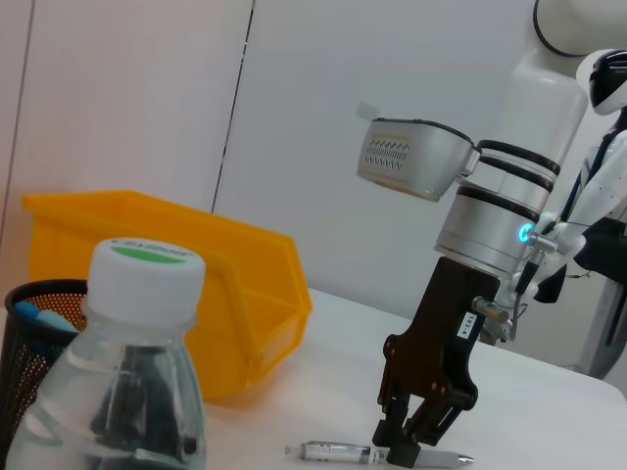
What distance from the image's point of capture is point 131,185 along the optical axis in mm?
697

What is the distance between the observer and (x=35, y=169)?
54.8cm

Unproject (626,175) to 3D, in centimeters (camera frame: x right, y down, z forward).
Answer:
(92.6, -18.0, 174.8)

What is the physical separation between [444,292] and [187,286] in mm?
283

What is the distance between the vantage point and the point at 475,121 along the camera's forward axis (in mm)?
801

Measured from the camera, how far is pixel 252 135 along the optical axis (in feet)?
2.925

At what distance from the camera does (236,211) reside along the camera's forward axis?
0.911m

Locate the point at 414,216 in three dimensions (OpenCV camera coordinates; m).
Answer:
(0.151, -0.029, 0.839)

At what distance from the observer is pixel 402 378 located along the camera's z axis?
17.28 inches

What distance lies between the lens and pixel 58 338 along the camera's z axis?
0.285 m

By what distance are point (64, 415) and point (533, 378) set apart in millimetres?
634

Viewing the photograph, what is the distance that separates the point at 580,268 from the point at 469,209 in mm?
2016

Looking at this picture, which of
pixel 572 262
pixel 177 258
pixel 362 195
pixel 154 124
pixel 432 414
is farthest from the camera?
pixel 572 262

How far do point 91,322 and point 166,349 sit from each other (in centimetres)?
2.2

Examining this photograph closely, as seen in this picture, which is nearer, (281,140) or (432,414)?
(432,414)

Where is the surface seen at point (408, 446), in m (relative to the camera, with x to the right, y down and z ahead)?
(0.073, 0.151, 0.433)

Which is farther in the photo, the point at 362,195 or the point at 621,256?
the point at 621,256

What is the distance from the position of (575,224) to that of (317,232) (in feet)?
3.959

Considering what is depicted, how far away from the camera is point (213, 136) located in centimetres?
85.7

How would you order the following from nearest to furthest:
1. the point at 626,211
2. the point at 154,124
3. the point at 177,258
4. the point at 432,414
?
the point at 177,258 → the point at 432,414 → the point at 154,124 → the point at 626,211

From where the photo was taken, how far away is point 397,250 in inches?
33.50

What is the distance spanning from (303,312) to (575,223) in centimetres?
149.4

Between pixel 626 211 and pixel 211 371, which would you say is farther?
pixel 626 211
